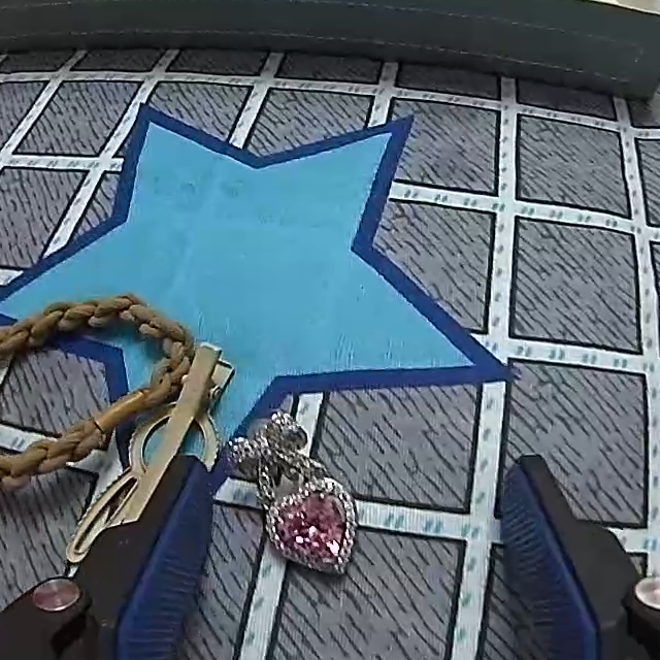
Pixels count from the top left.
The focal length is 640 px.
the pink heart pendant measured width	1.7 cm
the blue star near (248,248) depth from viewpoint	15.9 cm
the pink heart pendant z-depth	11.6 cm
